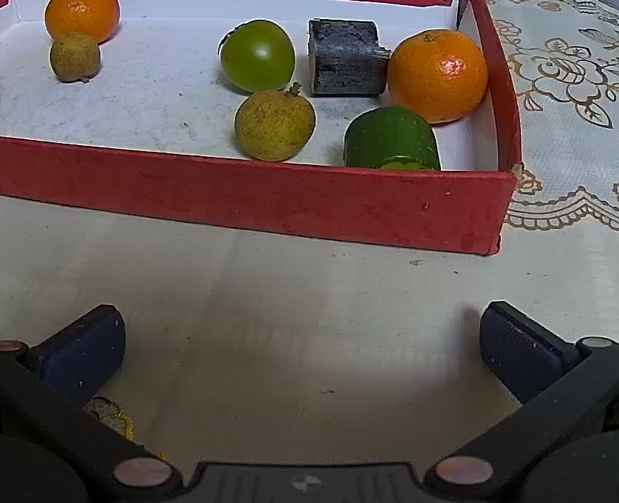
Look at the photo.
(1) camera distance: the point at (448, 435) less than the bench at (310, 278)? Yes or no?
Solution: Yes
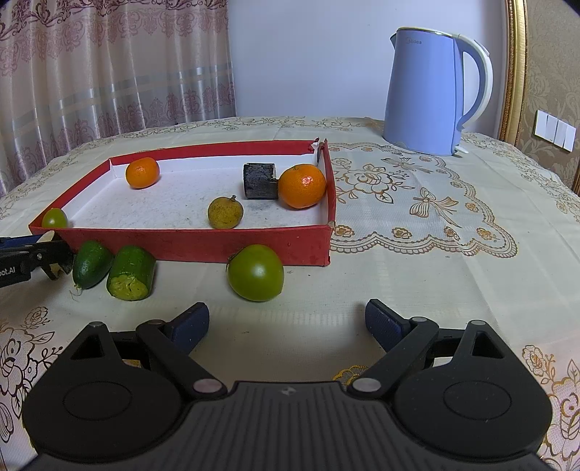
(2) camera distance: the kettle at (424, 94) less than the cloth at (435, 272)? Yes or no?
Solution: No
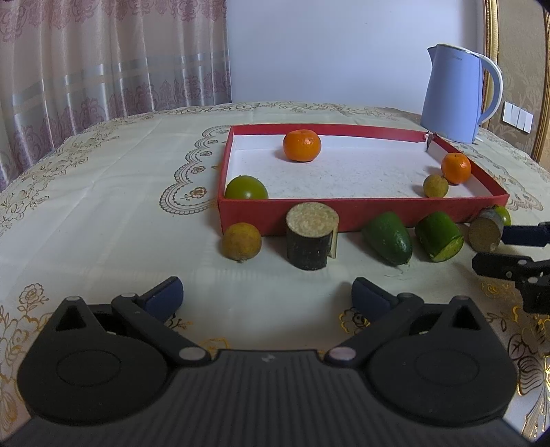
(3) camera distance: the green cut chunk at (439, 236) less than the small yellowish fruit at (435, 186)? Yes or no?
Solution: Yes
